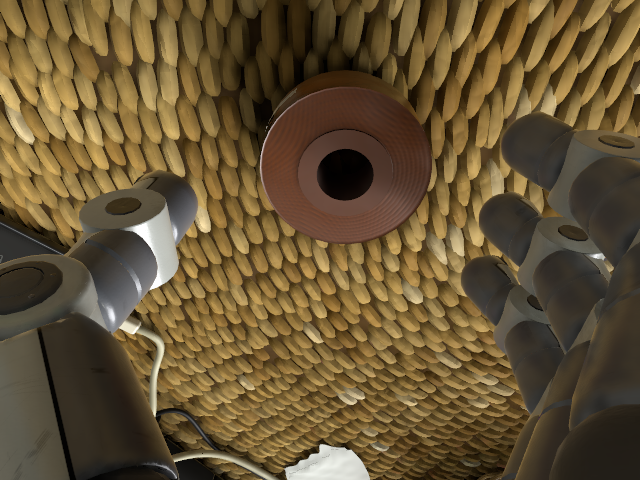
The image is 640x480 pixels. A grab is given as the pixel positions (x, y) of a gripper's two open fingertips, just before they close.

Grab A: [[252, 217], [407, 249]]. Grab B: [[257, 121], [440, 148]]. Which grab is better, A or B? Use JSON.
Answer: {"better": "B", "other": "slips"}

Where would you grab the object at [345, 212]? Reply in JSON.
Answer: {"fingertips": [[256, 157], [437, 152]]}

